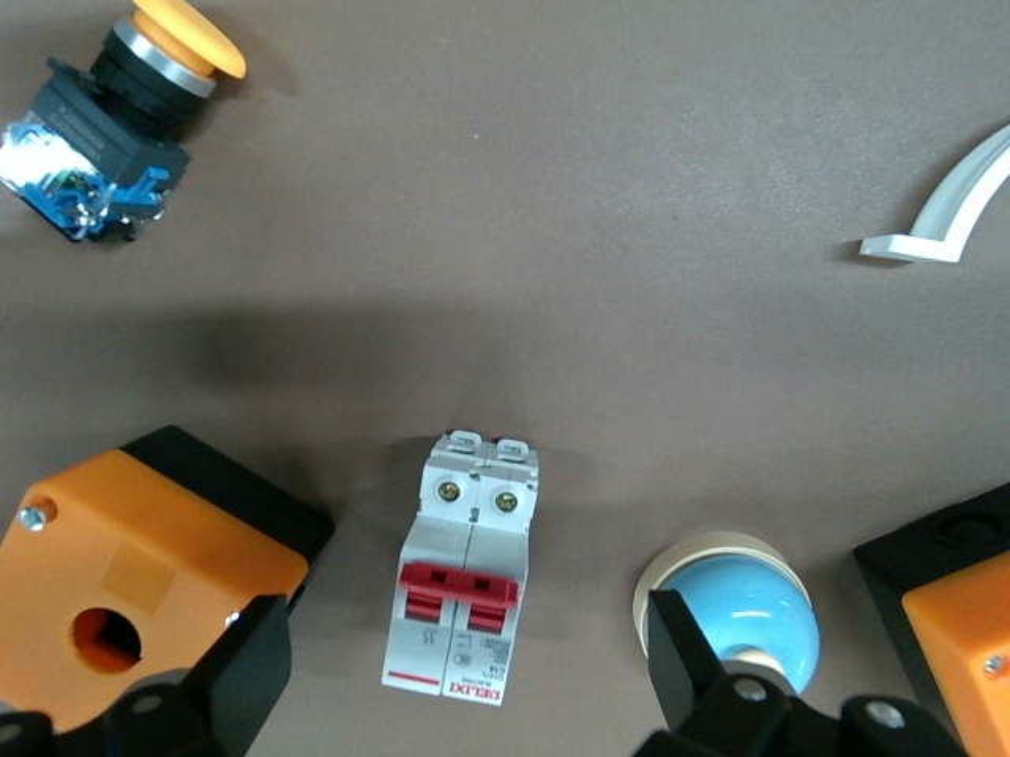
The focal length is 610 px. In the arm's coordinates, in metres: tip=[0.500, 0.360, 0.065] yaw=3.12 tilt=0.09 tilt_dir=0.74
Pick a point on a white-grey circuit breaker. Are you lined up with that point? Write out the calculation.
White-grey circuit breaker: pixel (464, 568)
Spot straight below the gripper: (468, 603)
Offset right in the picture ≈ -0.002 m
Offset up in the picture ≈ 0.007 m
Picture right, in the arm's axes = (cos(yaw), sin(yaw)) = (cos(3.12), sin(3.12)) = (-1.000, 0.022)
Picture up, in the arm's axes = (-sin(yaw), cos(yaw)) = (-0.022, -1.000)
Move = offset right · picture right + offset up · picture up = -0.002 · (-1.000, 0.022) + 0.007 · (-0.022, -1.000) = (0.002, -0.007) m
New position = tip + move = (0.500, 0.360) + (0.002, -0.007) = (0.502, 0.353) m
Length of the move = √(0.002² + (-0.007)²) = 0.007 m
Lined up (within 0.02 m)? 0.007 < 0.02, so yes
